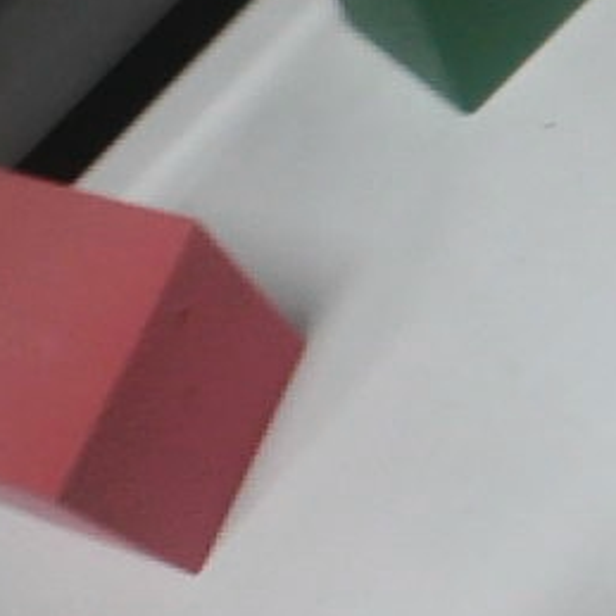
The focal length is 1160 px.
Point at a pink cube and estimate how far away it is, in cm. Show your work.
Pixel: (70, 350)
Edge pixels: (13, 498), (137, 207)
Size in the image = sqrt((137 - 13)^2 + (498 - 207)^2) = 316 px
Physical size ≈ 6.2 cm
Depth = focal length * physical size / size in the image = 1160 * 6.2 / 316 = 22.8 cm
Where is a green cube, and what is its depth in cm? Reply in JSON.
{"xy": [460, 1], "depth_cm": 26.2}
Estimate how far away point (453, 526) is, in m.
0.259
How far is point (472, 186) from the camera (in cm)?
28.8
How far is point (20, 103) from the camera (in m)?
0.292
